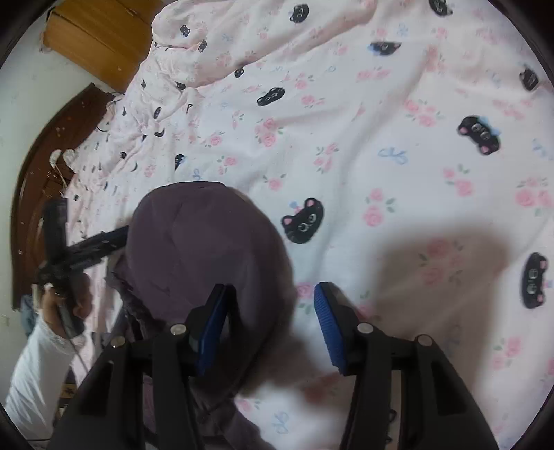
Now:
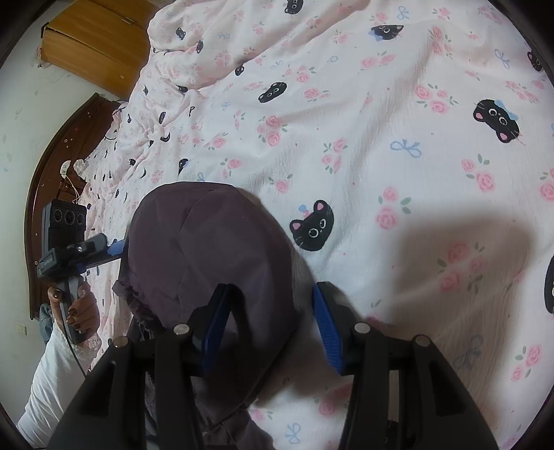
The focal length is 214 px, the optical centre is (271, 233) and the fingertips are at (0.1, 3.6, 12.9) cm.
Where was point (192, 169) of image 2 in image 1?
[188, 165]
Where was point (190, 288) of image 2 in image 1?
[179, 278]
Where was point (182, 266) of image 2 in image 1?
[174, 258]
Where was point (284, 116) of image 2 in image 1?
[281, 119]
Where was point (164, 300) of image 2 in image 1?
[154, 292]
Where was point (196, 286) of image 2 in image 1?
[185, 276]
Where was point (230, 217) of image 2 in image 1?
[223, 213]
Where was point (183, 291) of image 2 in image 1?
[172, 282]
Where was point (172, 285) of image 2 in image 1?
[162, 277]
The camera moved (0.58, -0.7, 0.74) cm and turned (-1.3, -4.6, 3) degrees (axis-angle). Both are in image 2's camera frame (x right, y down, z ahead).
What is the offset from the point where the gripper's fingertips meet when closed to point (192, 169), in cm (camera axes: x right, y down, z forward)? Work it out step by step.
Match in image 1: (188, 165)
Lens distortion: too large to triangulate
Depth ≈ 20.5 cm
Right of the camera ≈ -8.2 cm
Down from the camera ≈ -6.7 cm
Offset = (right, down, depth) − fingertips = (-8.2, -6.7, 20.5) − (0.1, 3.6, 12.9) = (-8.3, -10.3, 7.6) cm
Between the fingers? no
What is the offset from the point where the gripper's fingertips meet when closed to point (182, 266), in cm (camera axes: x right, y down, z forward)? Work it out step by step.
Match in image 1: (174, 258)
Lens distortion: small
With the camera's turn undone = (174, 258) rotated by (1.3, 4.6, -3) degrees = (195, 257)
Shift in x = 195 − 182 = 13 px
Pixels from centre = 195 − 271 = -76 px
Depth = (focal length × move right − pixels from centre × move ahead) / shift = (214 × 0.58 − (-76) × 0.74) / 13 = (124.12 − (-56.24)) / 13 = 180.36 / 13 = 13.9 cm
Right of the camera ≈ -6.1 cm
Down from the camera ≈ 2.3 cm
Offset = (right, down, depth) − fingertips = (-6.1, 2.3, 13.9) − (0.1, 3.6, 12.9) = (-6.2, -1.3, 1.0) cm
Between the fingers? no
